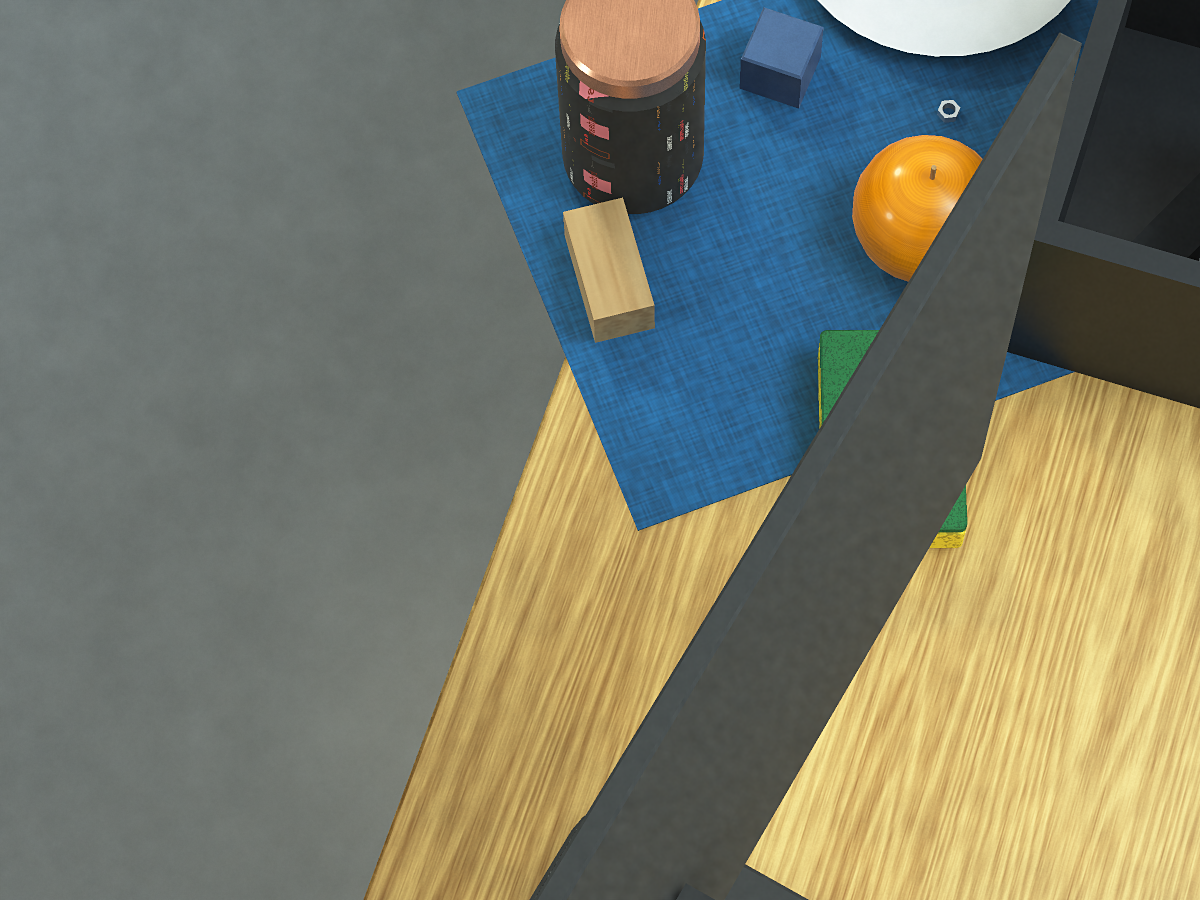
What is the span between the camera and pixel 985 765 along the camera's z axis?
1395mm

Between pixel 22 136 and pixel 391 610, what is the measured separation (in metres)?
0.51

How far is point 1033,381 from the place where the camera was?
146.6 cm

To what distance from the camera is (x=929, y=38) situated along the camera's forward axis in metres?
1.52

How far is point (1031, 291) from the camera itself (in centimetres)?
140.7

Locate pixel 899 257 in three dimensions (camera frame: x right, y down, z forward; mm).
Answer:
(140, -90, 1445)

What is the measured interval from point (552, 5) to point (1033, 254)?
120.0 centimetres

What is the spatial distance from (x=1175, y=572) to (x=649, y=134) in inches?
12.48

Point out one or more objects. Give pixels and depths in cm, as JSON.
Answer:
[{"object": "cube", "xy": [781, 57], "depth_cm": 150.0}, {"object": "nut", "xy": [948, 105], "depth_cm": 152.1}]

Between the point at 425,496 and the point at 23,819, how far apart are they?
38.5 centimetres

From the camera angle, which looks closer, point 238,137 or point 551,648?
point 551,648

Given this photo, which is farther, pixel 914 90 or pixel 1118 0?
pixel 914 90

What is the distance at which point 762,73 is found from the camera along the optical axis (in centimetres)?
150.6

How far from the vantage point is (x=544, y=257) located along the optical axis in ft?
4.91

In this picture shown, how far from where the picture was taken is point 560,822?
4.557 feet

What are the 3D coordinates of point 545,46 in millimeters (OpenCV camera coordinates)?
(-44, -328, 2504)

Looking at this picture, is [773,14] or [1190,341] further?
[773,14]

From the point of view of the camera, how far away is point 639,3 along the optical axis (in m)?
1.40
